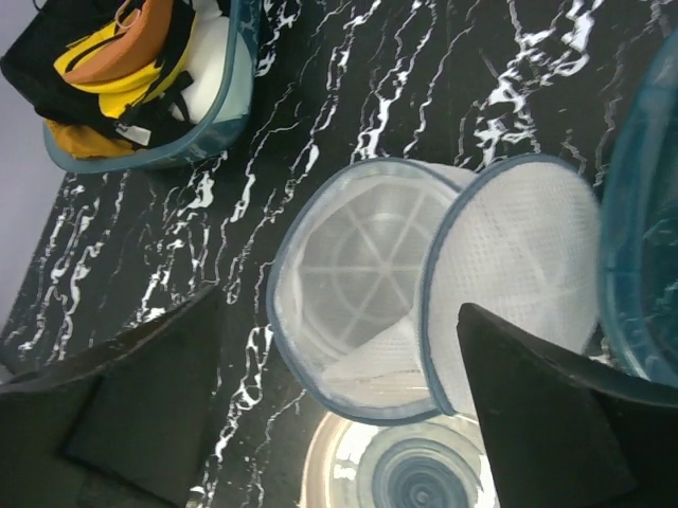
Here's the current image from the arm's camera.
(1) Length of the straight line joining the spot at [253, 52] and the spot at [54, 150] (millimetres)? Just the number.
Solution: 229
(2) Next, the distance between the spot at [497, 294] and the spot at [295, 183]. Give it in millimetres. Just the number.
Solution: 240
(3) In this picture, how far from the camera is the spot at [626, 288] (millimetres)? Just the number.
Solution: 212
